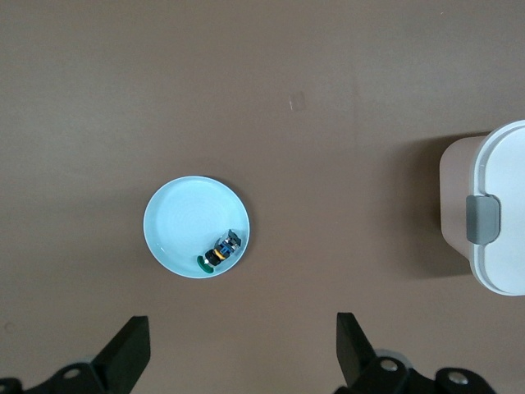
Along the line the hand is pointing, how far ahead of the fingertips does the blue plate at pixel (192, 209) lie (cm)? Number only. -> 40
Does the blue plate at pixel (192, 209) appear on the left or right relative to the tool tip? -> left
